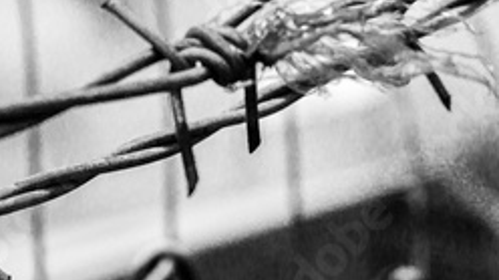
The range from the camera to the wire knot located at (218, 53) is 0.444 m.
